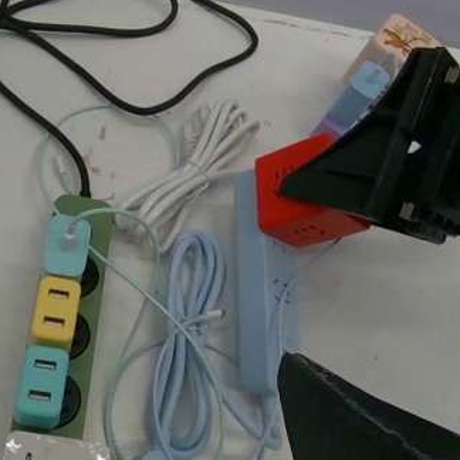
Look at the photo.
[request] To swap the red cube adapter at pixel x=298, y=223 and the yellow plug, which way should someone at the camera slide the yellow plug, right or left? Format: JSON
[reply] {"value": "right"}
[request] If one person said the yellow plug is left of the red cube adapter and another said the red cube adapter is left of the yellow plug, which claim would be wrong, the first claim or the second claim? Format: JSON
[reply] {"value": "the second claim"}
[request] If the photo is cropped starting at the lower edge, would the red cube adapter be removed before the yellow plug? Format: JSON
[reply] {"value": "no"}
